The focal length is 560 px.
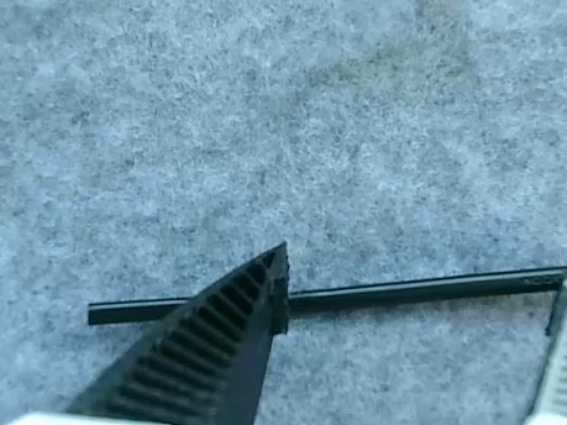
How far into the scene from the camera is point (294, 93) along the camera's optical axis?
0.132 m

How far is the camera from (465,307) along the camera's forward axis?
0.128m

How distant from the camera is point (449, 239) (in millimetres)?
128

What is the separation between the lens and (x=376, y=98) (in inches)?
5.12

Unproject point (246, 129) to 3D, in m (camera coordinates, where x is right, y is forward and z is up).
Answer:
(-0.009, 0.133, 0.020)

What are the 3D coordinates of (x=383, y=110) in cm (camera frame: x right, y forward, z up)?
(2.4, 13.0, 2.4)

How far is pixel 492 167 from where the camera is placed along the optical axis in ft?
0.416

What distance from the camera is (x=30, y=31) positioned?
14.1 cm

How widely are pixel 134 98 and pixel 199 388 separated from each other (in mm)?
76

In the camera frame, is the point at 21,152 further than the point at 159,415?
Yes

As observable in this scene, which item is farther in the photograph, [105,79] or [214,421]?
[105,79]

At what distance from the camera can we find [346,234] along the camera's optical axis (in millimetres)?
130

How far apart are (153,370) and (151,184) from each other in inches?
2.25

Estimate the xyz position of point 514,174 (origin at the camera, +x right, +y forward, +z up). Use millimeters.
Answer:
(53, 126, 9)

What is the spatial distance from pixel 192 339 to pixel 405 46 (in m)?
0.082

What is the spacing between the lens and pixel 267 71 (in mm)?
133

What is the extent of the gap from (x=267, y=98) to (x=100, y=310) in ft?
0.206

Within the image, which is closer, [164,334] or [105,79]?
[164,334]

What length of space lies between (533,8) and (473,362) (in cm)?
8.3

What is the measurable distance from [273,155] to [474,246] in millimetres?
51

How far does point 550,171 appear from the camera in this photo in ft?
0.411
